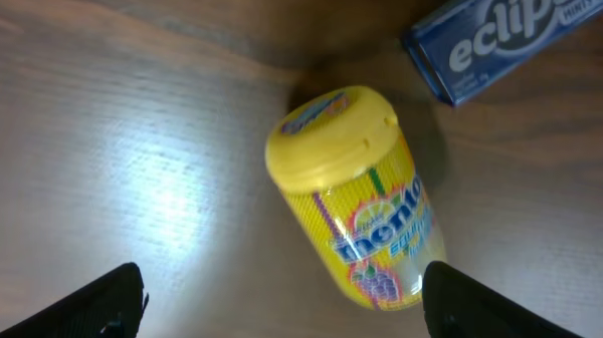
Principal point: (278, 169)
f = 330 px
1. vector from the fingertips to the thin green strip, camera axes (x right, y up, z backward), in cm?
(3.6, 3.2, -2.8)
